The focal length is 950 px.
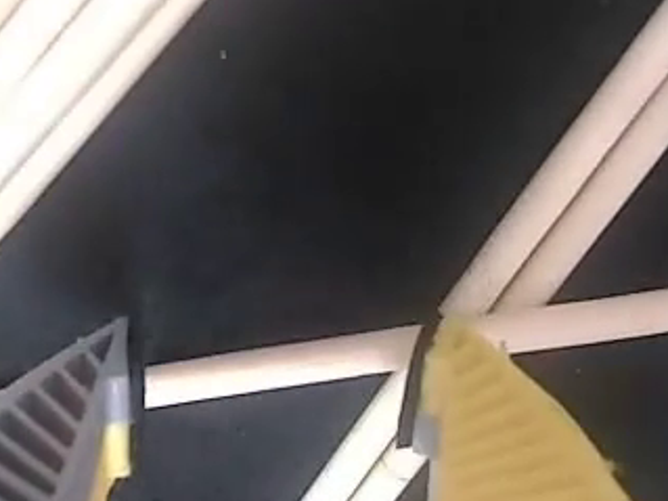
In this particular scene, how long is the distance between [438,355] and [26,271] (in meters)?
0.06

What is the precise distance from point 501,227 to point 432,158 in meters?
0.01

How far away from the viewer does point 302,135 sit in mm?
124

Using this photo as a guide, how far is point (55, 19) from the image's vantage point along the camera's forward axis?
0.11 metres

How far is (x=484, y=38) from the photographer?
0.12 metres

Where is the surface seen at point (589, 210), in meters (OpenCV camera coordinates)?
(0.034, -0.005, 0.132)

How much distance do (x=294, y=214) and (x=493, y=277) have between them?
29 millimetres

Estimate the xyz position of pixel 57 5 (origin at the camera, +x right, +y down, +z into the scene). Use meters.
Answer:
(-0.033, -0.029, 0.109)

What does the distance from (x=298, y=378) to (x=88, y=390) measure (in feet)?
0.11

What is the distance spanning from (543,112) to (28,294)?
0.07m

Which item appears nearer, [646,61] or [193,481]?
[646,61]

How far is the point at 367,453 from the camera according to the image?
0.489 ft

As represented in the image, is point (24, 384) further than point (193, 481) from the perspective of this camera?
No

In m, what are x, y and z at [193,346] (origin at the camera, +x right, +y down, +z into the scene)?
(-0.020, 0.014, 0.138)

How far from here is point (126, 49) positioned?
114 millimetres

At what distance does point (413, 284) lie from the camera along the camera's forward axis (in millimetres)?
136

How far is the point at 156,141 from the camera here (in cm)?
12.1

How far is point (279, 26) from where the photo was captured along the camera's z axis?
0.12 metres

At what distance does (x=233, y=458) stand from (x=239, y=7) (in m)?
0.07

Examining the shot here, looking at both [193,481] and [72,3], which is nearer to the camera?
[72,3]

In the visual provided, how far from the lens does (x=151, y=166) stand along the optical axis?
123 mm
